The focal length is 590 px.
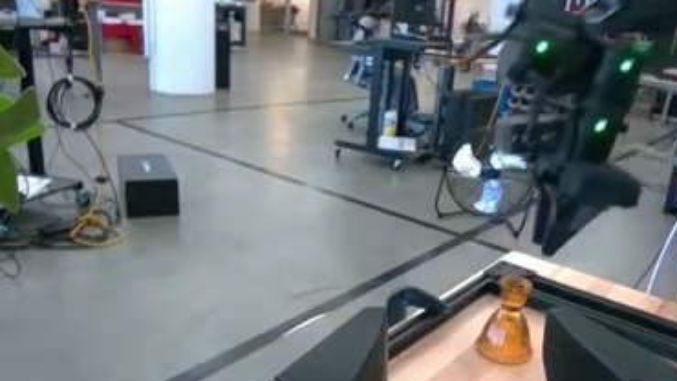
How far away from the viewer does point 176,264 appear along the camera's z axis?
122.32 inches

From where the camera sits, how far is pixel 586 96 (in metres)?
0.537

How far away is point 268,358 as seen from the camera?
2.339m

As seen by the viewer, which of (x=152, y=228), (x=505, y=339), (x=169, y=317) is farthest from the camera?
(x=152, y=228)

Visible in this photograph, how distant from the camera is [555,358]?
93 mm

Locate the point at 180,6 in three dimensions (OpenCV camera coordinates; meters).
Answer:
(-1.415, -1.667, 5.741)

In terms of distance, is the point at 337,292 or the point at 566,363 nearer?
the point at 566,363

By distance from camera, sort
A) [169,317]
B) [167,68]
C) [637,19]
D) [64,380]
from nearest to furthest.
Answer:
[637,19] < [64,380] < [169,317] < [167,68]

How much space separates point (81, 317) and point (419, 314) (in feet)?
7.245

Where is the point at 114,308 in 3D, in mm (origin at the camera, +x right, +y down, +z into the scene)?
(-961, 517, 2677)

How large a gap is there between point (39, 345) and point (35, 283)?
1.840 ft

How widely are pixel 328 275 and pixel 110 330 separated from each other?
103.0 cm

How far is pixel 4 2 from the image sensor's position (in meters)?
3.658

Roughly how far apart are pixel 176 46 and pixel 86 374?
4190 millimetres

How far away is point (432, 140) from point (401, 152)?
0.935 ft

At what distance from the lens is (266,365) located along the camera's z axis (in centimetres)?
229.7

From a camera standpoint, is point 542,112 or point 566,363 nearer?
point 566,363

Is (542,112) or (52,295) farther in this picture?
(52,295)

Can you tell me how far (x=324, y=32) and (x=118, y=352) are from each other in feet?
15.009

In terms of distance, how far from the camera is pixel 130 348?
7.827 ft

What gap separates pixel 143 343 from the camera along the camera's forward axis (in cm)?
242.9

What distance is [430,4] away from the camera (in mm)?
5630

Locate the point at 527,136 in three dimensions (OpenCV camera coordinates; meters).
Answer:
(0.180, -0.051, 0.549)
